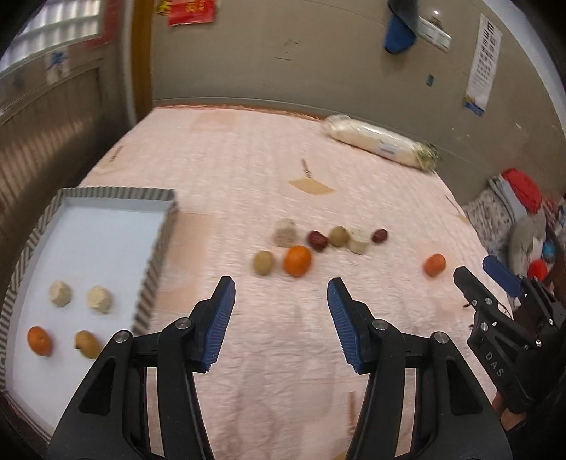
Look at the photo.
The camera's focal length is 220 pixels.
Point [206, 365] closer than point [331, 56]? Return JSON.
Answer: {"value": true}
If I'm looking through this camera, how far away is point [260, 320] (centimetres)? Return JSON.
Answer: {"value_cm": 19.6}
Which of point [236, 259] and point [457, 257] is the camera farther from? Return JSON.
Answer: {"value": "point [457, 257]"}
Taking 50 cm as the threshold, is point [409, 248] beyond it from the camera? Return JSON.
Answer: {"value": false}
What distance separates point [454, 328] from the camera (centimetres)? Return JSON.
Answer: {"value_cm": 20.8}
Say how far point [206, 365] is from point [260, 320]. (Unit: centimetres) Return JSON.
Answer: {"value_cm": 13.8}
